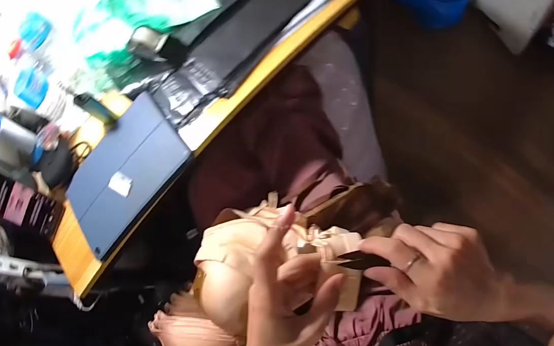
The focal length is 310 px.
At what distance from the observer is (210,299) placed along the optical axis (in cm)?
36.1

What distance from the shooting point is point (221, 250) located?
39.5 centimetres

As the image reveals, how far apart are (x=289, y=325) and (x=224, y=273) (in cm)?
15.7

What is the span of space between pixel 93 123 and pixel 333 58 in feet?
1.848

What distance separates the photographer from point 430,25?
106.5 centimetres

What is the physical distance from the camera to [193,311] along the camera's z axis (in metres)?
0.442

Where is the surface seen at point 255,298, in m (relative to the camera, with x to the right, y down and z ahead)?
(-0.019, 0.096, 0.225)

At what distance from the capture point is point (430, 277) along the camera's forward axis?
7.77 inches

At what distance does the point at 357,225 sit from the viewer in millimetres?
467

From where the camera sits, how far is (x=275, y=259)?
22.6 centimetres

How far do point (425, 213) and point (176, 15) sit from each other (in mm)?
1173

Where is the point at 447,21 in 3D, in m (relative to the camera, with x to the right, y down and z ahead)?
(0.706, -0.632, 1.046)

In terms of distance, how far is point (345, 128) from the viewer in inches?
28.66

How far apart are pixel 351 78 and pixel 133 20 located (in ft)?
1.687

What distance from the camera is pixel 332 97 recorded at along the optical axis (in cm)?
71.3

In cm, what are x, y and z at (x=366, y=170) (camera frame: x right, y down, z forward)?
(23.4, -0.4, 79.6)
